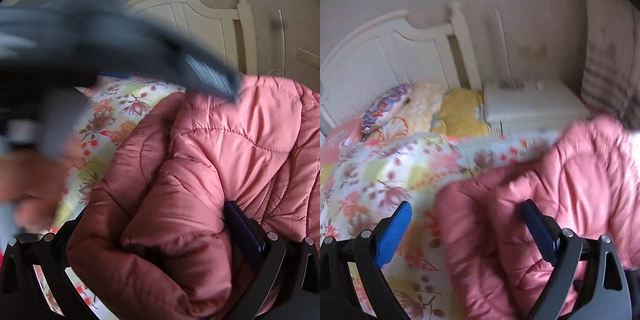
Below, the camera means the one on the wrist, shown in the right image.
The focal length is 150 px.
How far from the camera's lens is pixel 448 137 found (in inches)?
14.75

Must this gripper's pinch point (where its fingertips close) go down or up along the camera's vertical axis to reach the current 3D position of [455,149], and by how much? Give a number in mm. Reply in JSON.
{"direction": "up", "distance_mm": 62}

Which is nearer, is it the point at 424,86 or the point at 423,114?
the point at 423,114

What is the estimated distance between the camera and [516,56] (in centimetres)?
73.9

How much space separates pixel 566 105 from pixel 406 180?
2.453ft

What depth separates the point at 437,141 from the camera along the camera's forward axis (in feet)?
1.158

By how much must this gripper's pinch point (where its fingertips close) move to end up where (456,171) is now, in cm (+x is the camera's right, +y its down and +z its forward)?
(-3.8, -1.2, 18.6)

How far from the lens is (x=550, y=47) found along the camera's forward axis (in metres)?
0.658

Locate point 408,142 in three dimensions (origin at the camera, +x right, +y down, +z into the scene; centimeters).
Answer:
(-17.2, -4.3, 34.0)

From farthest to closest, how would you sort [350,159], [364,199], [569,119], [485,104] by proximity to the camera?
1. [485,104]
2. [569,119]
3. [350,159]
4. [364,199]

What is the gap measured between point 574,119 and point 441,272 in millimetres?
772

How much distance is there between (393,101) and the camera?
655 mm

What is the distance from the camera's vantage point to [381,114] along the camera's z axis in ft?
2.056

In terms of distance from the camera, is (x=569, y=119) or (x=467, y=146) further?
(x=569, y=119)

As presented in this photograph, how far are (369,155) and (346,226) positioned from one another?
0.633ft

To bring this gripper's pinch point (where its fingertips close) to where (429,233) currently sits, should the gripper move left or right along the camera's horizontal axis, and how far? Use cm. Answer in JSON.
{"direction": "left", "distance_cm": 7.8}

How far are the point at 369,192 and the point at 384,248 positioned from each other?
0.877 ft

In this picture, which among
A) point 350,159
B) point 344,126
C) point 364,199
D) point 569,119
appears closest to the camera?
point 364,199

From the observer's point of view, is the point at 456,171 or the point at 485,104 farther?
the point at 485,104

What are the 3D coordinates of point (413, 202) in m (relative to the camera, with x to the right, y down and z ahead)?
(-0.128, 0.082, 0.268)

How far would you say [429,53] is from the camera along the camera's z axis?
703 millimetres

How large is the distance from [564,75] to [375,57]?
1.256m

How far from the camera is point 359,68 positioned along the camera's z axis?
0.681m

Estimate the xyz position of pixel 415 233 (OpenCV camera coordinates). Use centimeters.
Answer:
(-11.5, 13.4, 23.7)

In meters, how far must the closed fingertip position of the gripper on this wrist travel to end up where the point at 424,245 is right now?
0.173

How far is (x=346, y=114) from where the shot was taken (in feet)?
3.190

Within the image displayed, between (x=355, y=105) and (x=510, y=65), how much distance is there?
1.258 m
